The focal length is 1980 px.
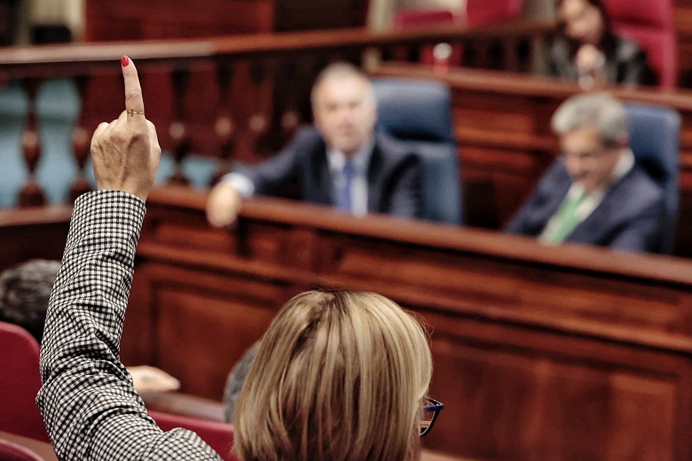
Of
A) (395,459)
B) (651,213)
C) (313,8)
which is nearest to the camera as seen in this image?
(395,459)

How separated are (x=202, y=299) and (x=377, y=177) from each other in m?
1.03

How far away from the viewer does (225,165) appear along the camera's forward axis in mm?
6876

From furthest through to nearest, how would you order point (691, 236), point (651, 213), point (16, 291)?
1. point (691, 236)
2. point (651, 213)
3. point (16, 291)

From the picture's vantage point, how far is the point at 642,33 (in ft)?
30.2

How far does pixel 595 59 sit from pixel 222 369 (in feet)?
12.9

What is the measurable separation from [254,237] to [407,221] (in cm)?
45

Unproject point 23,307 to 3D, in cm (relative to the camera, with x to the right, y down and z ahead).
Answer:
(-51, 12, 314)

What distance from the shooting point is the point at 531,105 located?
23.2ft

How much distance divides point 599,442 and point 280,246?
1149 mm

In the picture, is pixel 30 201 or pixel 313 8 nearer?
pixel 30 201

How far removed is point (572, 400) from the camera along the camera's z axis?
446 centimetres

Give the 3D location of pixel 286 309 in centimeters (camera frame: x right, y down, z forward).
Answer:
(-5, 7, 183)

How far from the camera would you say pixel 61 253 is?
5.75 m

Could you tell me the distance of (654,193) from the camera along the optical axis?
5550mm

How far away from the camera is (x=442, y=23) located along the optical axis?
1007cm

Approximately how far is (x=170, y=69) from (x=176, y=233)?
4.03ft

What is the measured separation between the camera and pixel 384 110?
6.54m

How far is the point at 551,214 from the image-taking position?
6.14 meters

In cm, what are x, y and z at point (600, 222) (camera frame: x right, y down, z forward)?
(72, -2, 561)

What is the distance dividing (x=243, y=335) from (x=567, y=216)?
1.27 meters

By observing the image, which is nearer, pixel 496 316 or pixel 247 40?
pixel 496 316

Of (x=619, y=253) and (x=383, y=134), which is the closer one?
(x=619, y=253)
